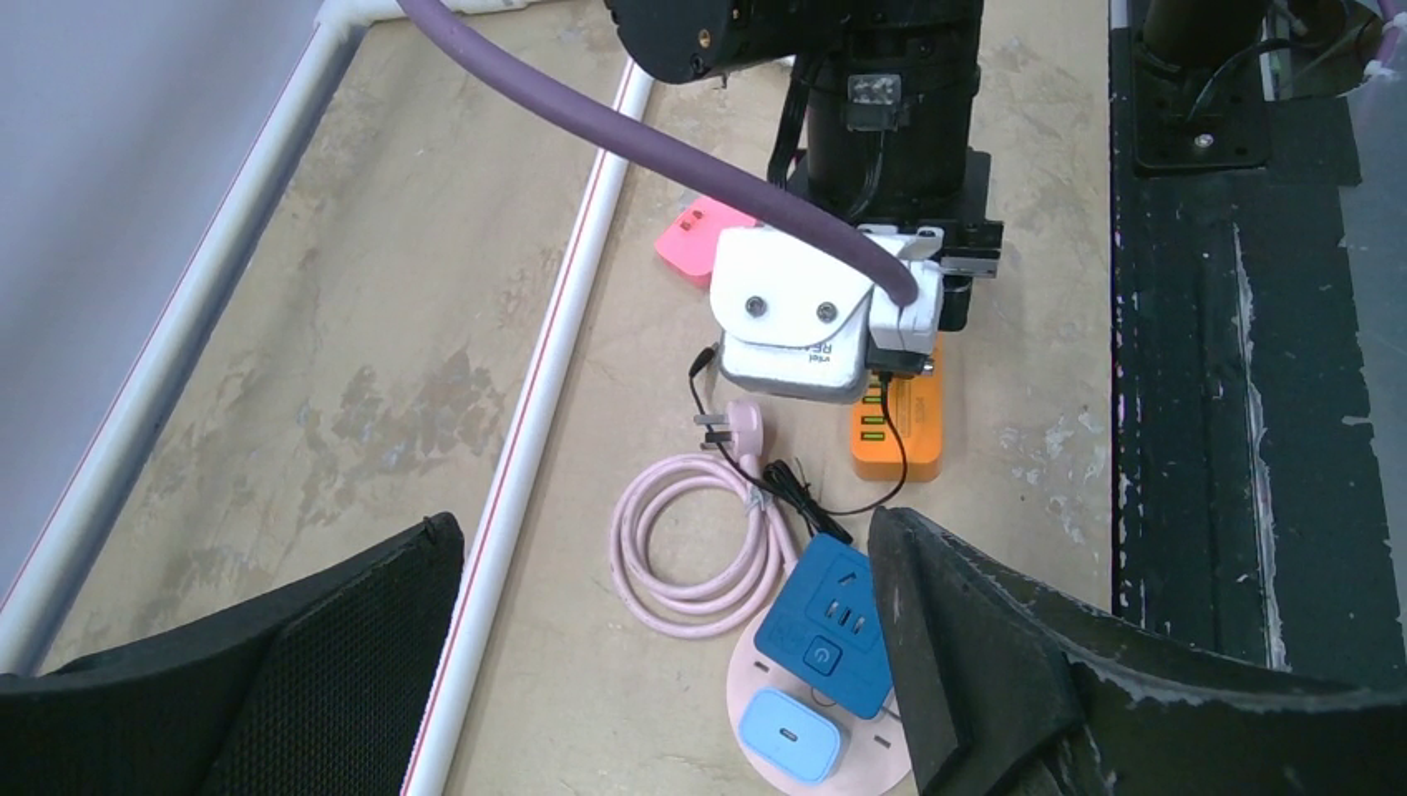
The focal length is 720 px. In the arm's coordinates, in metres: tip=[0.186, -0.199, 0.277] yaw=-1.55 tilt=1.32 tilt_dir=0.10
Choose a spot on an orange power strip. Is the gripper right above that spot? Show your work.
Orange power strip: pixel (916, 393)
Where the gripper would land: (819, 640)
Error right in the picture ≈ 0.053 m
Error up in the picture ≈ 0.136 m
Picture right, in the arm's axes = (cos(yaw), sin(yaw)) = (cos(-1.55), sin(-1.55)) = (0.021, -1.000)
Picture up, in the arm's axes = (-sin(yaw), cos(yaw)) = (1.000, 0.021)
Move = error right × picture right + error up × picture up = 0.053 × (0.021, -1.000) + 0.136 × (1.000, 0.021) = (0.137, -0.050) m
Target = tip + move = (0.186, -0.199) + (0.137, -0.050) = (0.323, -0.249) m
Distance to move = √(0.137² + (-0.050)²) = 0.146 m
Lined up (within 0.02 m)? 0.146 ≥ 0.02, so no
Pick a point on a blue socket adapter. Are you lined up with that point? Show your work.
Blue socket adapter: pixel (818, 634)
Where the gripper would land: (819, 640)
Error right in the picture ≈ 0.000 m
Error up in the picture ≈ 0.003 m
Picture right, in the arm's axes = (cos(yaw), sin(yaw)) = (cos(-1.55), sin(-1.55)) = (0.021, -1.000)
Picture up, in the arm's axes = (-sin(yaw), cos(yaw)) = (1.000, 0.021)
Move = error right × picture right + error up × picture up = 0.000 × (0.021, -1.000) + 0.003 × (1.000, 0.021) = (0.003, 0.000) m
Target = tip + move = (0.186, -0.199) + (0.003, 0.000) = (0.189, -0.199) m
Distance to move = √(0.003² + 0.000²) = 0.003 m
Lined up (within 0.02 m)? 0.003 < 0.02, so yes
